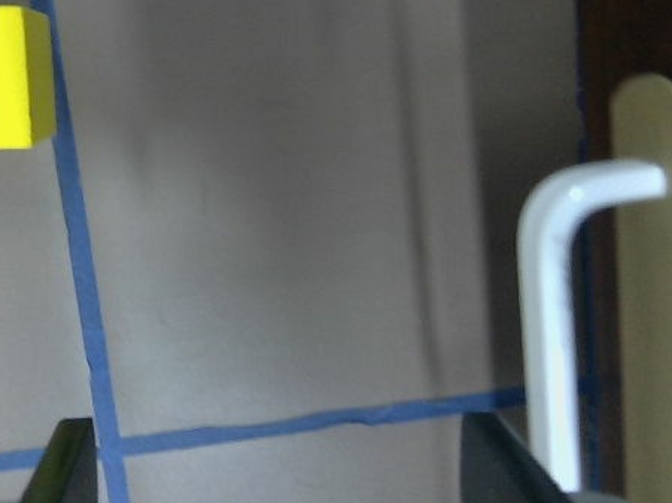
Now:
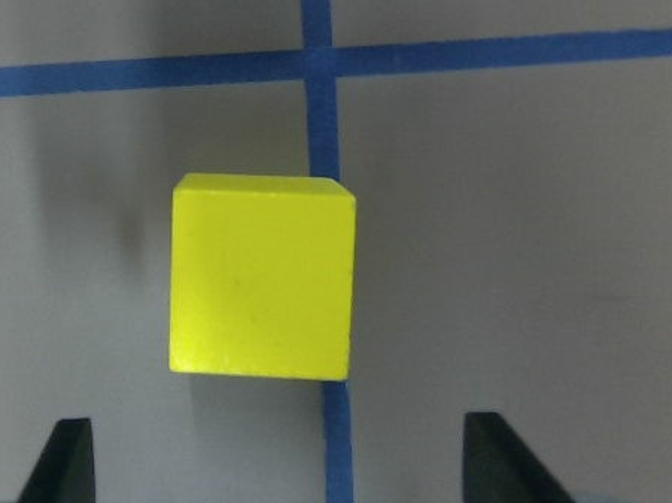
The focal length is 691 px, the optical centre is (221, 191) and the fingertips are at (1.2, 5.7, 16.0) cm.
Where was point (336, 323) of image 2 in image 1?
[14, 104]
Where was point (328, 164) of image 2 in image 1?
[44, 5]
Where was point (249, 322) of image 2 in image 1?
out of view
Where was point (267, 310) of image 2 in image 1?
out of view
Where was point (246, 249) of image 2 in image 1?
out of view
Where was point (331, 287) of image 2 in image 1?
[7, 77]
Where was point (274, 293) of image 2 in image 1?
out of view
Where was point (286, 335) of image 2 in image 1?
out of view
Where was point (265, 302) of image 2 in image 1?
out of view
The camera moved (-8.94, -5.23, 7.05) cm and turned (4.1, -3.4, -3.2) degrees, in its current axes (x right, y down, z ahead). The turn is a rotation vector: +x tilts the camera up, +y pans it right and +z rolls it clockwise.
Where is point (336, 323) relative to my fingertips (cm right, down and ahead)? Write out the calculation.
In image 1: (14, 104)
Lens distortion: small
Corrected for the turn = (14, 104) rotated by (-4.1, 3.4, 3.2) degrees = (63, 145)
Shift in x = 63 - 336 = -273 px
Pixels from centre = 63 - 221 = -158 px
Depth = (focal length * move right - pixels from centre * move ahead) / shift = (691 * (-8.94) - (-158) * 7.05) / (-273) = (-6177.54 - (-1113.9)) / (-273) = -5063.64 / (-273) = 18.5 cm
Right of the camera = (x - centre x) * depth / focal length = (336 - 221) * 18.5 / 691 = 3.1 cm
Down from the camera = (y - centre y) * depth / focal length = (323 - 191) * 18.5 / 691 = 3.5 cm
From the fingertips = (right, down, depth) - fingertips = (3.1, 3.5, 18.5) - (1.2, 5.7, 16.0) = (1.9, -2.2, 2.5) cm
Is that point where the fingertips would close? no
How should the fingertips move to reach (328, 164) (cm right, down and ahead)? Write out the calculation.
In image 1: (44, 5)
Lens distortion: small
Corrected for the turn = (44, 5) rotated by (-4.1, 3.4, 3.2) degrees = (99, 51)
Shift in x = 99 - 328 = -229 px
Pixels from centre = 99 - 221 = -122 px
Depth = (focal length * move right - pixels from centre * move ahead) / shift = (691 * (-8.94) - (-122) * 7.05) / (-229) = (-6177.54 - (-860.1)) / (-229) = -5317.44 / (-229) = 23.2 cm
Right of the camera = (x - centre x) * depth / focal length = (328 - 221) * 23.2 / 691 = 3.6 cm
Down from the camera = (y - centre y) * depth / focal length = (164 - 191) * 23.2 / 691 = -0.9 cm
From the fingertips = (right, down, depth) - fingertips = (3.6, -0.9, 23.2) - (1.2, 5.7, 16.0) = (2.4, -6.6, 7.2) cm
Is that point where the fingertips would close? no
